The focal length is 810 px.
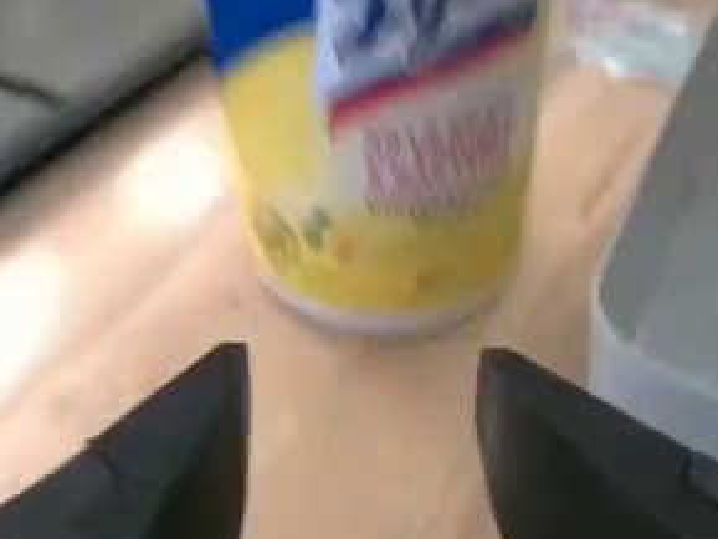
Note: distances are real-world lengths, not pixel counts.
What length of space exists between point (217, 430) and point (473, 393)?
19.9cm

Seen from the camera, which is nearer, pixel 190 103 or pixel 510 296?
pixel 510 296

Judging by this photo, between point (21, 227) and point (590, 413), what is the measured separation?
12.48 inches

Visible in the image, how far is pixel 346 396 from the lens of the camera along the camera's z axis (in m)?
0.271

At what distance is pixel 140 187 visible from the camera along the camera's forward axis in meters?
0.367

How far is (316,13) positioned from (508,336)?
13.6cm

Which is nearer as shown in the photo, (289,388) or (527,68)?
(527,68)

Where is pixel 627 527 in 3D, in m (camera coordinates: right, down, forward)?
(0.023, 0.022, 0.072)

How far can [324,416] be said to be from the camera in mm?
266

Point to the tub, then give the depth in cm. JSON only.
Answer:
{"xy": [371, 48], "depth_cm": 21.0}

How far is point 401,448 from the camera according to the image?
25.5 cm

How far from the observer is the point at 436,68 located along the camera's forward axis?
216 millimetres

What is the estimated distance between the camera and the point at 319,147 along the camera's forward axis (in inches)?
9.27

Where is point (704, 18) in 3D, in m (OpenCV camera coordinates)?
(0.189, -0.139, 0.453)

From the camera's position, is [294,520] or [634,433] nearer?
[634,433]

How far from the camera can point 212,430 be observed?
3.07 inches

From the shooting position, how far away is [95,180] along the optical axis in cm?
37.2

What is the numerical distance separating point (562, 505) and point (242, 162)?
201mm
